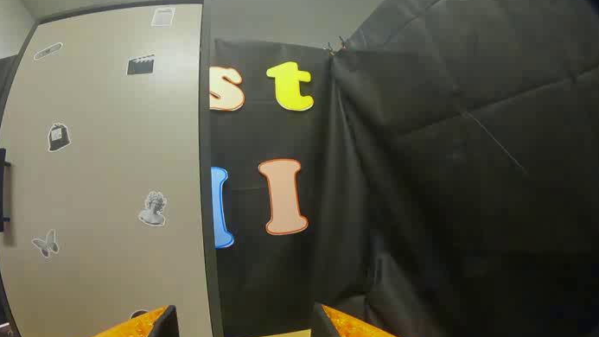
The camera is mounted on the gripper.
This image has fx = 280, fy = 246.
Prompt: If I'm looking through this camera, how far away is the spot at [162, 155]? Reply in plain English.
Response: The camera's distance to the spot at [162, 155] comes out to 0.351 m.

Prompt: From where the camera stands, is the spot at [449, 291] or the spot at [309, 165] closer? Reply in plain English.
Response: In this photo, of the spot at [449, 291] and the spot at [309, 165], the one closer to the camera is the spot at [449, 291].

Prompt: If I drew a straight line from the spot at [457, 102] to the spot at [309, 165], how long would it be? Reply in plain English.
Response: Measured in 3D, the distance from the spot at [457, 102] to the spot at [309, 165] is 0.721 m.

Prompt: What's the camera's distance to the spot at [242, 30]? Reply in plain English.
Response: The camera is separated from the spot at [242, 30] by 1.229 m.

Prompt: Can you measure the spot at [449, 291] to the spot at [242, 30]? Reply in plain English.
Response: The spot at [449, 291] and the spot at [242, 30] are 1.463 m apart.

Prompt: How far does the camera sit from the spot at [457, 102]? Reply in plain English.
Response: The distance between the lens and the spot at [457, 102] is 0.537 m.

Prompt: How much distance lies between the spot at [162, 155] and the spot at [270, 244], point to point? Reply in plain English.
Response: From the spot at [162, 155] to the spot at [270, 244] it is 0.782 m.

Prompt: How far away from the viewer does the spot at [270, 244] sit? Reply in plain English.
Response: The image puts the spot at [270, 244] at a depth of 1.039 m.

